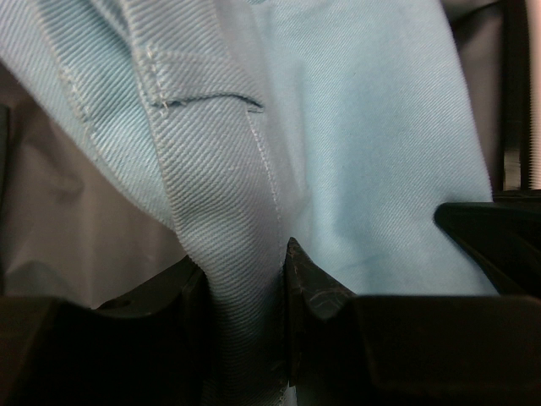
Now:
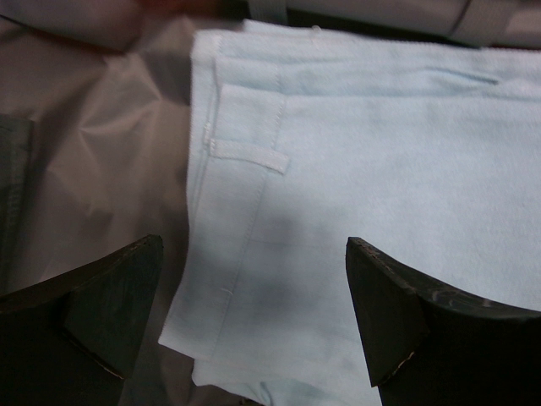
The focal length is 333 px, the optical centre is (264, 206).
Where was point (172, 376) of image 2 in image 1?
hidden
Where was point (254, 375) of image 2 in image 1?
hidden
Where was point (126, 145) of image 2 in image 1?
hidden
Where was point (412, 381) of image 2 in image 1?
on the gripper
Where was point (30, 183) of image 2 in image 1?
[13, 159]
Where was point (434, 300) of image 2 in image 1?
on the gripper
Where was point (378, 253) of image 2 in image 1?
on the gripper
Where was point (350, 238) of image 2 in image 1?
on the gripper
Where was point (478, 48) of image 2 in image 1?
out of view
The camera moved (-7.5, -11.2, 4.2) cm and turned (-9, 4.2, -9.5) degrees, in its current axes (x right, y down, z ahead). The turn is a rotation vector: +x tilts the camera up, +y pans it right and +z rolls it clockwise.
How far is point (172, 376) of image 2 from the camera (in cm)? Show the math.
In image 1: hidden, so can't triangulate
Estimated depth ≈ 27.3 cm
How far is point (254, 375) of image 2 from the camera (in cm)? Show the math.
In image 1: hidden, so can't triangulate
Estimated depth ≈ 24.8 cm
